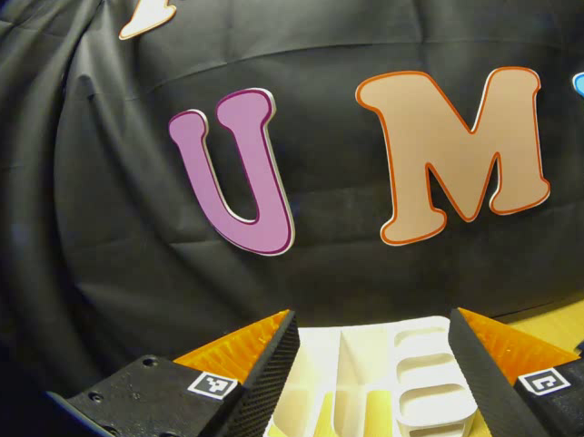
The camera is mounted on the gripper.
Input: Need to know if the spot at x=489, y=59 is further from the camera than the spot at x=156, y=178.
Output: No
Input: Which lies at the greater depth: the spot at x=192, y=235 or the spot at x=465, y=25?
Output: The spot at x=192, y=235
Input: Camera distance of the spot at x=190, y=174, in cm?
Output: Roughly 51.0 cm
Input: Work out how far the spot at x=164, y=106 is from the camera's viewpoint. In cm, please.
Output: Roughly 47.8 cm
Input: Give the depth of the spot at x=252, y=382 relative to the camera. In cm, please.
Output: Roughly 8.6 cm
